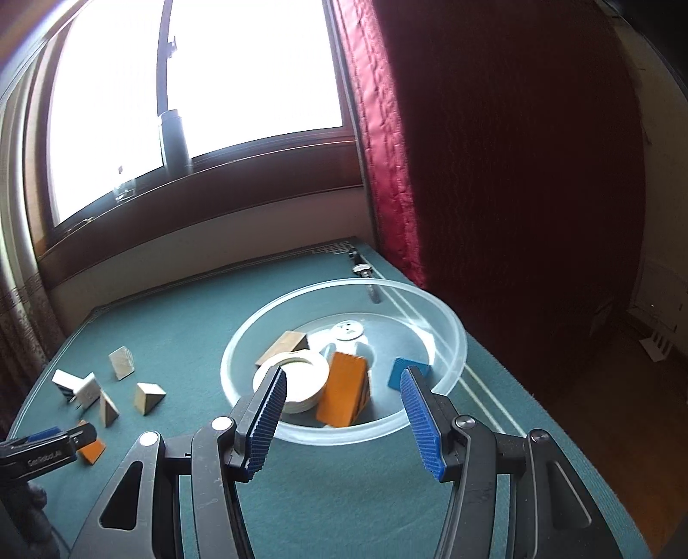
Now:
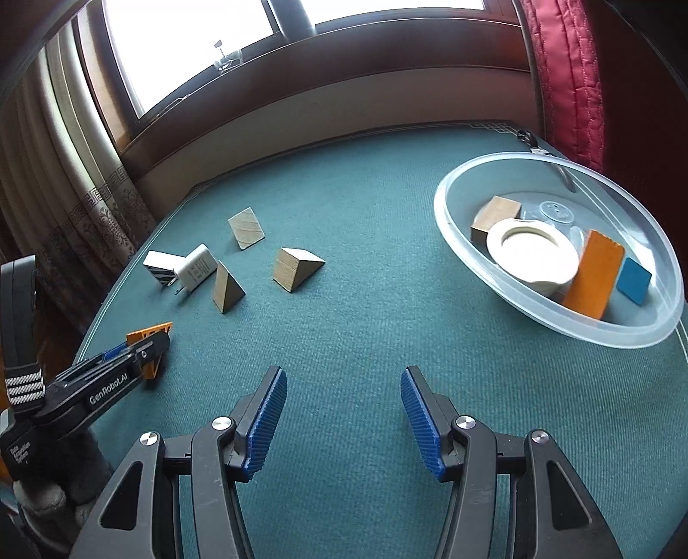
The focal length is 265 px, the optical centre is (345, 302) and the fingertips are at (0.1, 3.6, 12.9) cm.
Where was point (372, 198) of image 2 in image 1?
[206, 340]
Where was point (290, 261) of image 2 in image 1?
[141, 394]
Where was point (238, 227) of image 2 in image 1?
[116, 361]
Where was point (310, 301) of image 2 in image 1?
[154, 422]
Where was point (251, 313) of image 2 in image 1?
[121, 428]
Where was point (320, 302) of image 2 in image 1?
[159, 422]
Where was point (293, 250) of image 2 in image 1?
[146, 385]
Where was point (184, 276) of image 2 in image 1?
[81, 396]
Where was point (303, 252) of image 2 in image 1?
[153, 386]
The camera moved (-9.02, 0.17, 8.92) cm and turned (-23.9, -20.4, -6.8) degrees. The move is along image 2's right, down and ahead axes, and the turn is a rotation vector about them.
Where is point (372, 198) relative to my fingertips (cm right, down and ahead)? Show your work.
In image 1: (206, 340)
Lens distortion: too large to triangulate
Estimated depth ≈ 26.8 cm
Right of the camera ≈ 2.8 cm
Down from the camera ≈ -11.2 cm
From the fingertips = (right, down, depth) − fingertips = (2.8, -11.2, 26.8) − (0.1, 3.6, 12.9) = (2.7, -14.8, 13.9) cm
Would the fingertips close on that exact spot? no
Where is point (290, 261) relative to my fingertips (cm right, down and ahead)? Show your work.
In image 1: (141, 394)
Lens distortion: too large to triangulate
Estimated depth ≈ 20.5 cm
Right of the camera ≈ -4.4 cm
Down from the camera ≈ -3.3 cm
From the fingertips = (right, down, depth) − fingertips = (-4.4, -3.3, 20.5) − (0.1, 3.6, 12.9) = (-4.5, -6.9, 7.6) cm
Would the fingertips close on that exact spot? no
